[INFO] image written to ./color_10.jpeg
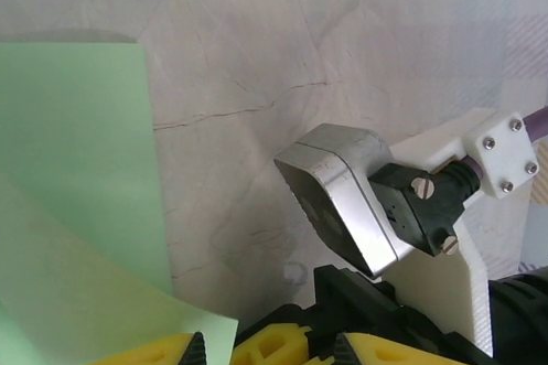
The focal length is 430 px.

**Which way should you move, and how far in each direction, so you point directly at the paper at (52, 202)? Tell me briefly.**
Roughly 0.057 meters left and 0.020 meters up.

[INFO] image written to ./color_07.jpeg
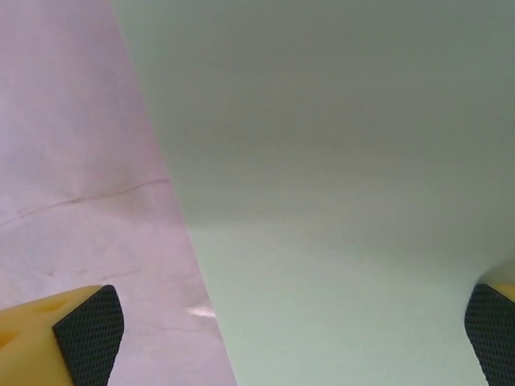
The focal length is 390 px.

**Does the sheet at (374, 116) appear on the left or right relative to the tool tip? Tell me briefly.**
Should be right.

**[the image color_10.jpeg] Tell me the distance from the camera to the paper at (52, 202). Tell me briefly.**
Looks like 0.113 meters.

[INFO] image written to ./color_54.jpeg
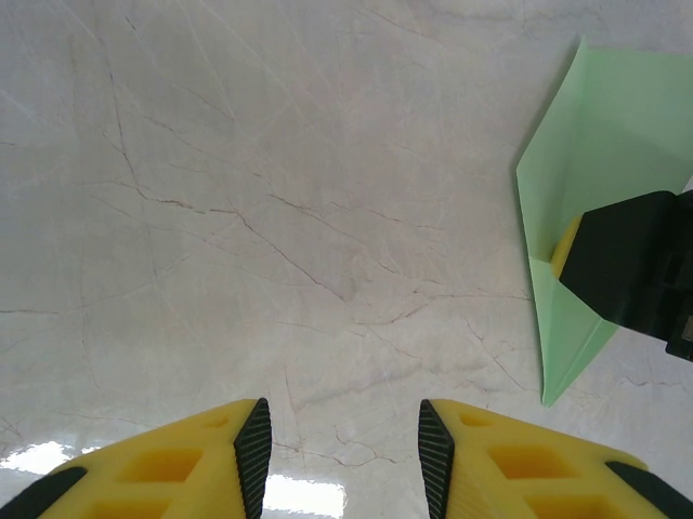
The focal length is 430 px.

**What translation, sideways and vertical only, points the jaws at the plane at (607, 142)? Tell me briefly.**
About 0.164 meters right and 0.024 meters up.

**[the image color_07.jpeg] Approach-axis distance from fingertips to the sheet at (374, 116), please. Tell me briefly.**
The sheet at (374, 116): 0.008 meters.

